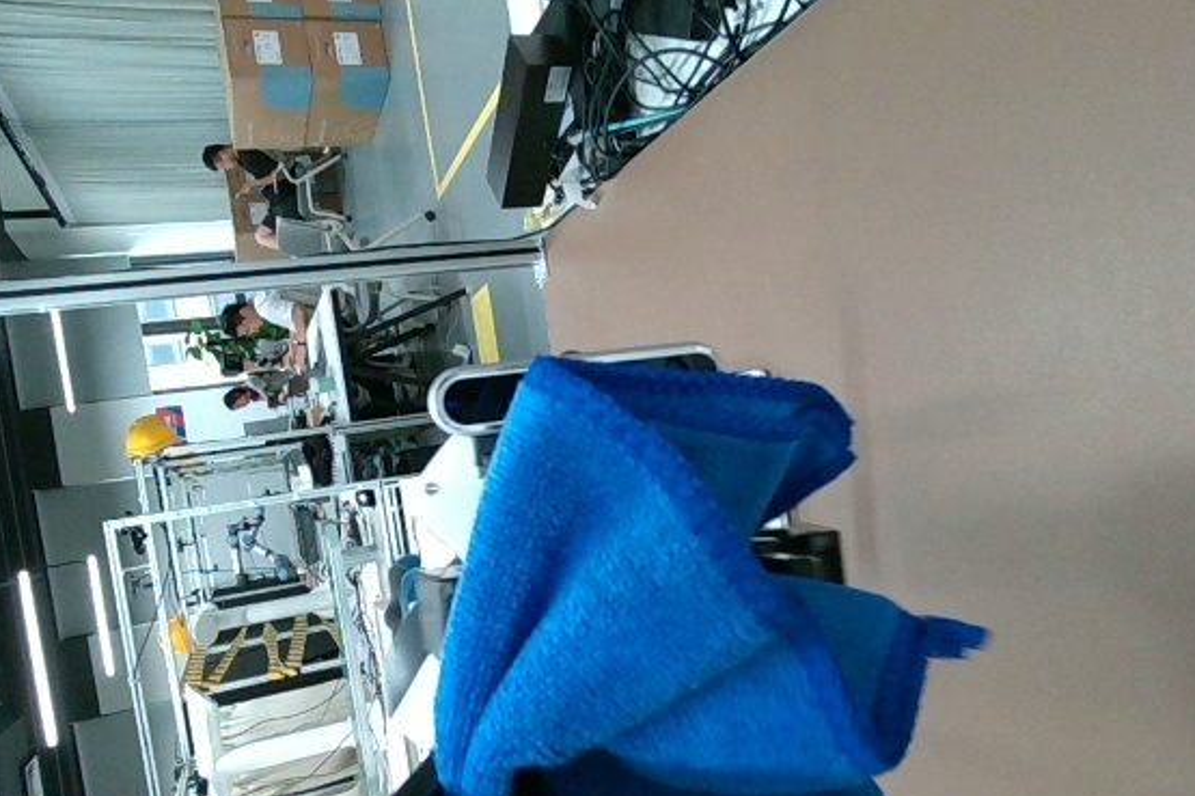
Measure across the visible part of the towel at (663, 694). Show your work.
True span ≈ 8.2 cm
Endpoints: (441, 672), (915, 720)
Span in the image = √((915 − 441)² + (720 − 672)²) = 476 px
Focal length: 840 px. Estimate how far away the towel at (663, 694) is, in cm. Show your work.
Depth = focal length × true span / span in the image = 840 × 8.2 / 476 = 14.5 cm
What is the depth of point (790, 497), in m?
0.162
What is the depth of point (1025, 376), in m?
0.628
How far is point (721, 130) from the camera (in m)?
0.937
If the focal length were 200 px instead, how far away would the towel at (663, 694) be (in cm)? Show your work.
Depth = focal length × true span / span in the image = 200 × 8.2 / 476 = 3.4 cm
